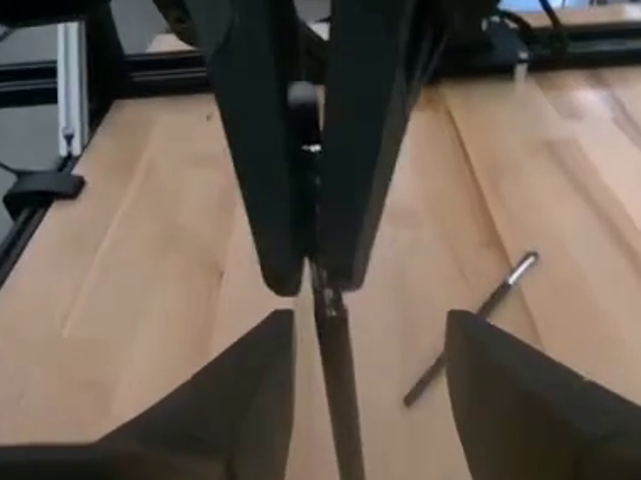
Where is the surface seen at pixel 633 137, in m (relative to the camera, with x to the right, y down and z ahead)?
(0.259, -0.085, 0.448)

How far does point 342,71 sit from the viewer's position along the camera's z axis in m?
0.08

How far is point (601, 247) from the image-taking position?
1.154 ft

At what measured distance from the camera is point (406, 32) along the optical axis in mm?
80

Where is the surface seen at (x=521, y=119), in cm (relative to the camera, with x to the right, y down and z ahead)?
(17.8, -10.7, 48.1)

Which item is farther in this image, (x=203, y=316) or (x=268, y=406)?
(x=203, y=316)

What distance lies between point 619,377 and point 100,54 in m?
0.52

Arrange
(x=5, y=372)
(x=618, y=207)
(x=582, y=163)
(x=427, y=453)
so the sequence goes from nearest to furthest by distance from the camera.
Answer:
(x=427, y=453), (x=5, y=372), (x=618, y=207), (x=582, y=163)

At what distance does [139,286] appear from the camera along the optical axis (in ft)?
1.16

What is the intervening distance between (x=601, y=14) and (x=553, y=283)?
45.6 centimetres

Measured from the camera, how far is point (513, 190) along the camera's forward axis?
40.5cm

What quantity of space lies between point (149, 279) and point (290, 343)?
28.9cm

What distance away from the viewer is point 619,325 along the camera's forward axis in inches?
11.96

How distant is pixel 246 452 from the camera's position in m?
0.06

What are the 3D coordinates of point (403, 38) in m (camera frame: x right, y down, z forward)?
(0.012, -0.029, 0.079)

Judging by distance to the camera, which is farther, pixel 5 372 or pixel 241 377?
pixel 5 372

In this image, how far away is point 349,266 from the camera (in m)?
0.09

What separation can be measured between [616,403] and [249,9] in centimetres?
7.4

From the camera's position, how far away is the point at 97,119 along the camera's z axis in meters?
0.53

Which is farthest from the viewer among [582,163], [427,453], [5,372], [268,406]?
[582,163]

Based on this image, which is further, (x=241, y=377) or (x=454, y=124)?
(x=454, y=124)

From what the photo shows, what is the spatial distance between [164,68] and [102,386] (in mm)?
386

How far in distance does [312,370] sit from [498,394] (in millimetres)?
222
